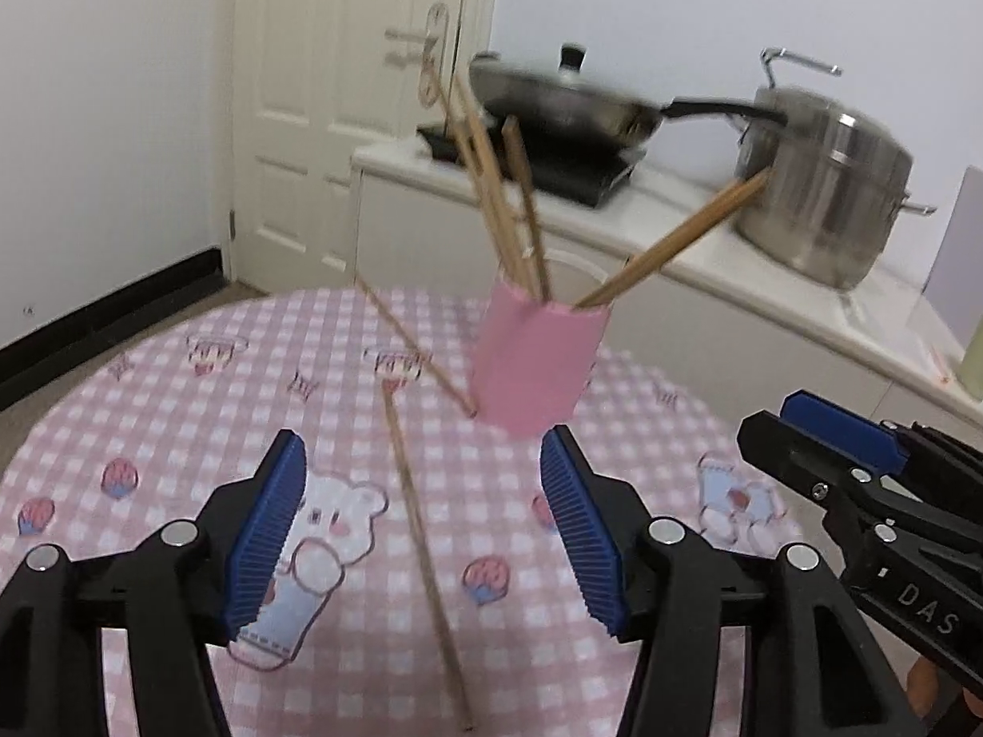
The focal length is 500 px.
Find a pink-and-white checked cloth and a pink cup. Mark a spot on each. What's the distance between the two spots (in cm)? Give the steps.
Pink-and-white checked cloth: pixel (200, 397), depth ≈ 33.4 cm
Pink cup: pixel (537, 350), depth ≈ 30.4 cm
Difference in the image plane ≈ 23.8 cm
Depth difference = 33.4 − 30.4 = 3.0 cm
Total distance = √(difference in the image plane² + depth difference²) = √(23.8² + 3.0²) = 24.0 cm
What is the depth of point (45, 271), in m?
1.20
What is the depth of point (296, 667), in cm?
18.7
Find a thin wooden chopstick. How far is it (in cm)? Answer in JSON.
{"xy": [443, 379], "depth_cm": 38.7}
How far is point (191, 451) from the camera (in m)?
0.29
